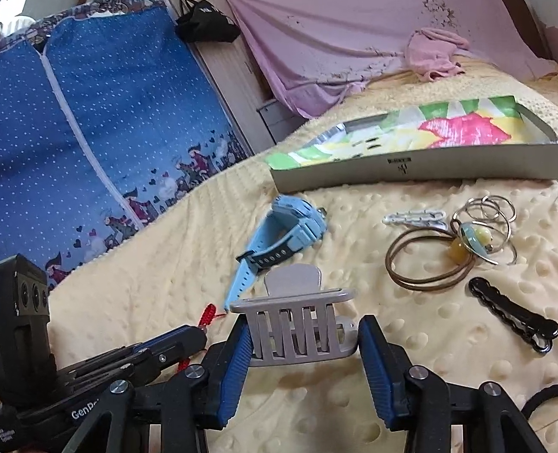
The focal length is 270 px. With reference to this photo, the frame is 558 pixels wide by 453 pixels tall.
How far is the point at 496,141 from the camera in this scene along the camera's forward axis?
239 millimetres

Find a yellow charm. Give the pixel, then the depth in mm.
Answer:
[458, 253], 132 mm

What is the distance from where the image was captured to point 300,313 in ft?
0.356

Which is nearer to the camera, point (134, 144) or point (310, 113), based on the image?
point (134, 144)

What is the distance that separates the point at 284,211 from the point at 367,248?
0.260 ft

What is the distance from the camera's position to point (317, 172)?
29.6 cm

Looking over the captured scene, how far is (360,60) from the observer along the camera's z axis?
1199 mm

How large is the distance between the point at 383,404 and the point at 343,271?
0.391 ft

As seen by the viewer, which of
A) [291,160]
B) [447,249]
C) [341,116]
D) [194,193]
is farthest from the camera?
[341,116]

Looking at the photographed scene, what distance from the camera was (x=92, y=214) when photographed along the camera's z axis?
75.0 cm

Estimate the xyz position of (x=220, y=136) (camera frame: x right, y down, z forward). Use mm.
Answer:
(-291, -443, 1222)

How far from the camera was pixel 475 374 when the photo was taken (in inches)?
2.89

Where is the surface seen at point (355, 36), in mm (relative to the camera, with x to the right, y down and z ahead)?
(412, -1156, 1231)

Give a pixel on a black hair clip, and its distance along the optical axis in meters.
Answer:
(512, 314), 0.080 meters

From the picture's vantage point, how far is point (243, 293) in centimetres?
21.5

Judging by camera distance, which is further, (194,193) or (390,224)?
(194,193)

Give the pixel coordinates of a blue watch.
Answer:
(289, 231)

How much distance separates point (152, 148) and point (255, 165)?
680 mm

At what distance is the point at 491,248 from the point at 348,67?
4.737 feet

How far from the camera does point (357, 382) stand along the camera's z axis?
10.0cm

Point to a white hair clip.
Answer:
[416,219]
